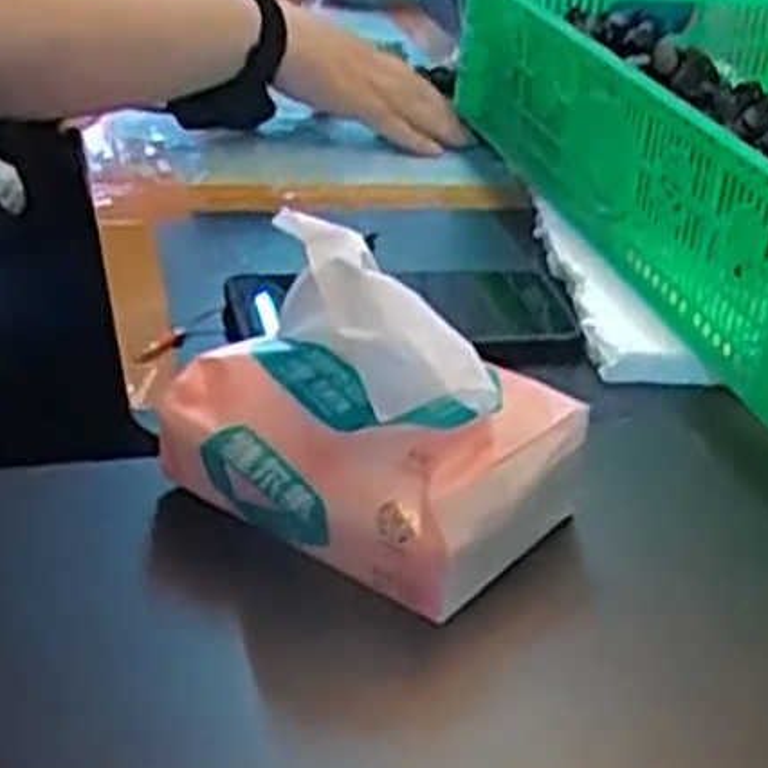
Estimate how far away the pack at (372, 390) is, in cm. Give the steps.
Edges: (193, 357), (513, 564)
Actual span ≈ 14.4 cm
Span in pixels = √((513 − 193)² + (564 − 357)²) = 381 px
Focal length ≈ 1260 px
Depth = focal length × actual span / span in pixels = 1260 × 14.4 / 381 = 47.6 cm
